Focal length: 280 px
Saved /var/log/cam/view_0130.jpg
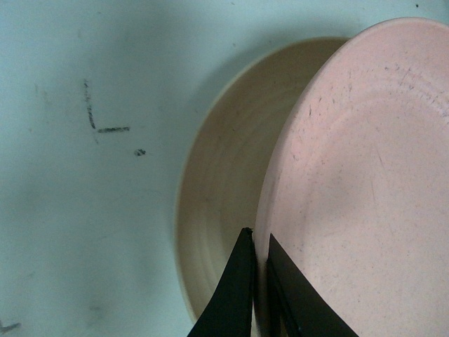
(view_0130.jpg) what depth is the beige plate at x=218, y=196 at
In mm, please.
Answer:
159 millimeters
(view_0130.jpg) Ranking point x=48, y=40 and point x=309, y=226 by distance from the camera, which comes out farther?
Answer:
point x=48, y=40
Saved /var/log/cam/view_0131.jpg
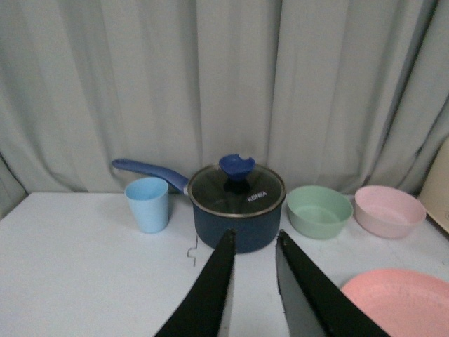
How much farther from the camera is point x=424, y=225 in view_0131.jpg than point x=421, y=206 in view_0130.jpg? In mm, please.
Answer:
380 millimeters
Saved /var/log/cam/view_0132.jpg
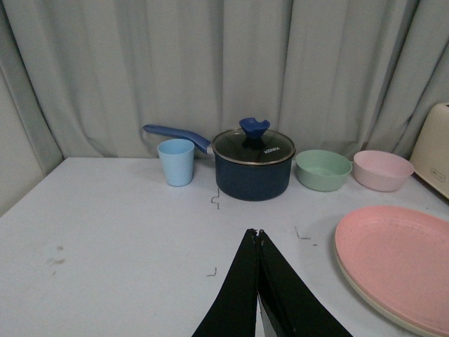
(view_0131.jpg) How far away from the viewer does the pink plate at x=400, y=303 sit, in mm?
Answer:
378 millimeters
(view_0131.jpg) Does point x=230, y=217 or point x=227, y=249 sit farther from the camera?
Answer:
point x=230, y=217
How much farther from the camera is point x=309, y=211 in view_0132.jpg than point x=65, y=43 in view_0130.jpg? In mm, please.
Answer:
383 millimeters
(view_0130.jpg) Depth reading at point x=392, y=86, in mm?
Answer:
150 millimeters
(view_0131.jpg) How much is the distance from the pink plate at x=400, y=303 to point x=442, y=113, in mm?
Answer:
342 millimeters
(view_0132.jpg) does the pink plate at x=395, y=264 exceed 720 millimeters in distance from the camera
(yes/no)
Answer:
no
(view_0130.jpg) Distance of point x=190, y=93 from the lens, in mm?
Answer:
170 millimeters
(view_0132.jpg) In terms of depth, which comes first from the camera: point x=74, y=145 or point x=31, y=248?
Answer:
point x=31, y=248
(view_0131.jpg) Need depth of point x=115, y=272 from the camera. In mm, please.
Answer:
446 millimeters
